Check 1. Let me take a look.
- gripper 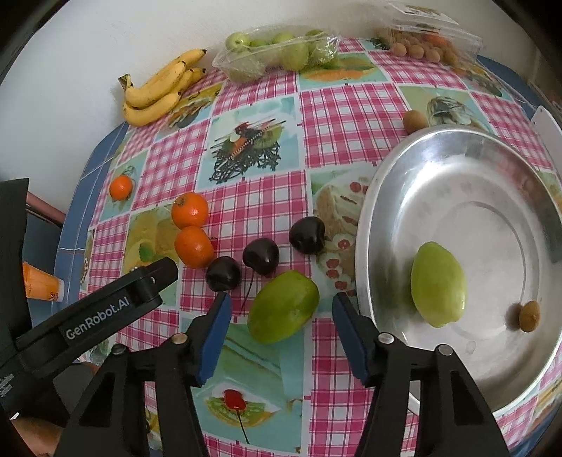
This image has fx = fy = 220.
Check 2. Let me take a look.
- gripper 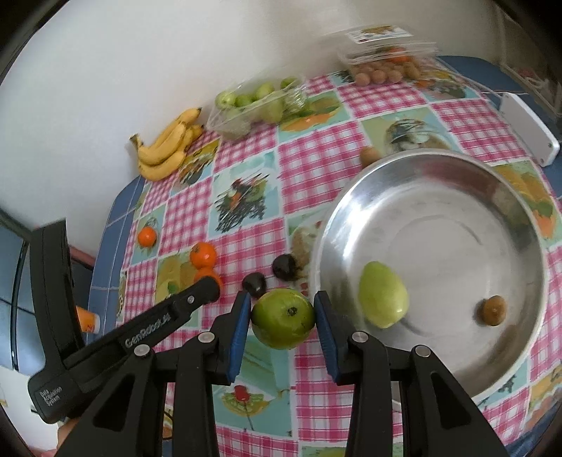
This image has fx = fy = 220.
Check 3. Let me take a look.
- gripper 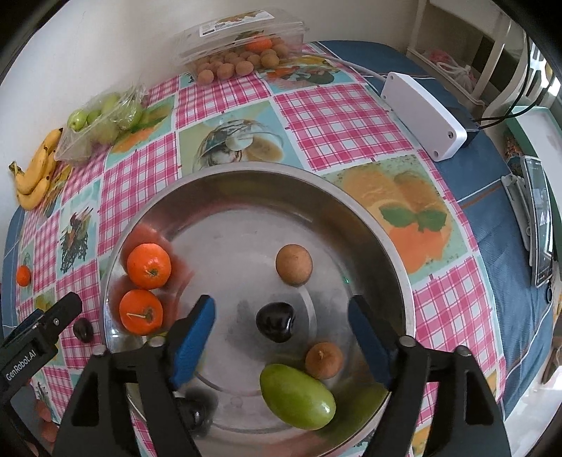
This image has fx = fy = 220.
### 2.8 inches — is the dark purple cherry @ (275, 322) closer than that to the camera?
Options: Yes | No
No

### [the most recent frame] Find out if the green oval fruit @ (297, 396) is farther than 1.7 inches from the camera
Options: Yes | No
Yes

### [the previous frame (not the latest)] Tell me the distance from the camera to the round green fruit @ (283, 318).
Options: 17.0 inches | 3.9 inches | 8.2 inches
3.9 inches

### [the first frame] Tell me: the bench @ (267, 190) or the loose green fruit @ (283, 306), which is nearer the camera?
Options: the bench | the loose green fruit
the loose green fruit

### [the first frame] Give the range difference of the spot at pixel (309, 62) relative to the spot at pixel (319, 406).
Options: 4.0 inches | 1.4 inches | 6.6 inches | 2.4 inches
4.0 inches

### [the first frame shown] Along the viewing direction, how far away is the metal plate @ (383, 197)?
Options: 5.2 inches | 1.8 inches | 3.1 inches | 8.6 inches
5.2 inches

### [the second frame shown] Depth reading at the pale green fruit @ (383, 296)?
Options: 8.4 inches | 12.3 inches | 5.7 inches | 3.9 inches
5.7 inches

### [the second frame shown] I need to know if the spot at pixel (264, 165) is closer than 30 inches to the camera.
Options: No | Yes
Yes

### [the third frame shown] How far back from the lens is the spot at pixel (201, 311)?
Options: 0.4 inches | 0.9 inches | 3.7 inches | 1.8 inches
3.7 inches

